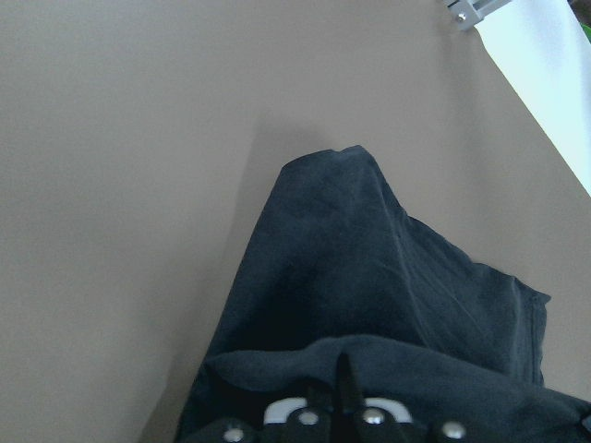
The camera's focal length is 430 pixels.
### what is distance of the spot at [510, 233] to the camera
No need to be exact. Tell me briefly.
The depth is 0.44 m.

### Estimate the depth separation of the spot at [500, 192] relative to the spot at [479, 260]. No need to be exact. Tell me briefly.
Depth difference is 0.07 m.

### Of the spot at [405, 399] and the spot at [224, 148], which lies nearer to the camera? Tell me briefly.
That would be the spot at [405, 399].

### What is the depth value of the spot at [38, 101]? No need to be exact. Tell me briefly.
Roughly 0.18 m.

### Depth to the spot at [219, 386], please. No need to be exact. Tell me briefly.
The camera is 0.17 m from the spot at [219, 386].

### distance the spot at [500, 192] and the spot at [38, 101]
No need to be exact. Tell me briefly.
Just about 0.42 m.

